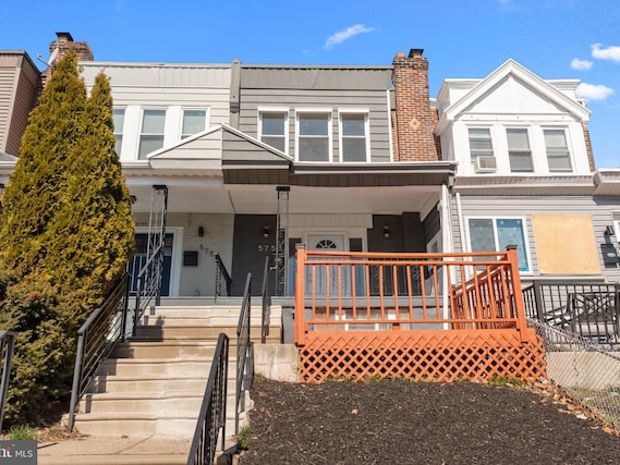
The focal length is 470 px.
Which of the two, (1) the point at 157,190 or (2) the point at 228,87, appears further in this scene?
(2) the point at 228,87

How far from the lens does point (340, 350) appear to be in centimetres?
593

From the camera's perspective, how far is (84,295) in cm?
551

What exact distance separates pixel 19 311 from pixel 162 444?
1.97m

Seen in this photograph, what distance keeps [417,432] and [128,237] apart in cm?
427

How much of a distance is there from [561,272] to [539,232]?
38.3 inches

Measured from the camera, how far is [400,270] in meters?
11.9

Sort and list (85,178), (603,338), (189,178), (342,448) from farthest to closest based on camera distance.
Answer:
(189,178) → (603,338) → (85,178) → (342,448)

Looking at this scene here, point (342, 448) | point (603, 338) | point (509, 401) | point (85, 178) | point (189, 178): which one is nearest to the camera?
point (342, 448)

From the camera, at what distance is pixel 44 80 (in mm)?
13212

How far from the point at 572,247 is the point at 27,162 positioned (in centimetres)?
1041

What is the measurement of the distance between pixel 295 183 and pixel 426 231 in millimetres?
3681

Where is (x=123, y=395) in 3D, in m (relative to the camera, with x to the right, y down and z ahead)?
(-1.97, 1.72, 4.99)

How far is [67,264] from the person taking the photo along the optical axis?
219 inches

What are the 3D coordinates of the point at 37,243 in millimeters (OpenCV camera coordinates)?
(-3182, 127, 5519)

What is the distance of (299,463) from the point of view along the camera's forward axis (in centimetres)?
374

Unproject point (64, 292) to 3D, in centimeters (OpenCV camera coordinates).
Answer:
(-283, 69, 546)

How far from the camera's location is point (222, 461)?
3528 mm

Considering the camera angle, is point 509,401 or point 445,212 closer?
point 509,401

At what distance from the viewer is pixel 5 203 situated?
18.8 ft

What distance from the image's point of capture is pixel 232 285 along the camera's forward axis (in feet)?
37.7

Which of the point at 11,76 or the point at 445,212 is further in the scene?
the point at 11,76

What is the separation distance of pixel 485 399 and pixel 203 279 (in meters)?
7.74
